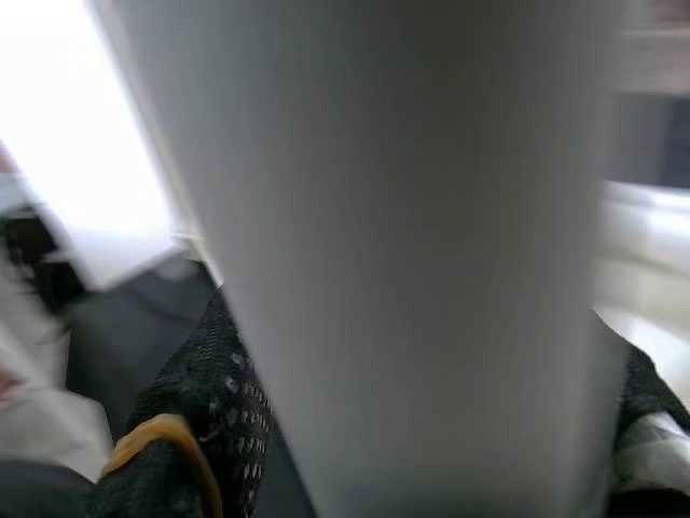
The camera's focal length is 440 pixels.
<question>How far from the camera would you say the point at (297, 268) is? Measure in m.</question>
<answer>About 0.057m from the camera.</answer>
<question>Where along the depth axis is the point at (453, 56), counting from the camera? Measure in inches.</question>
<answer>That's 1.7in.</answer>
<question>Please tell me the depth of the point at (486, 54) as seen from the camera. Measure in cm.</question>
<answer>4.2cm from the camera.</answer>
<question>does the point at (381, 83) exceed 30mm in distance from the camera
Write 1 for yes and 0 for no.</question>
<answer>1</answer>
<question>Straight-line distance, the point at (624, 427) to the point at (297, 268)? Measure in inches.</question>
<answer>They're about 2.0in apart.</answer>
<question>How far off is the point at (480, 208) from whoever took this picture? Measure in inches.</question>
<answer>1.9in.</answer>
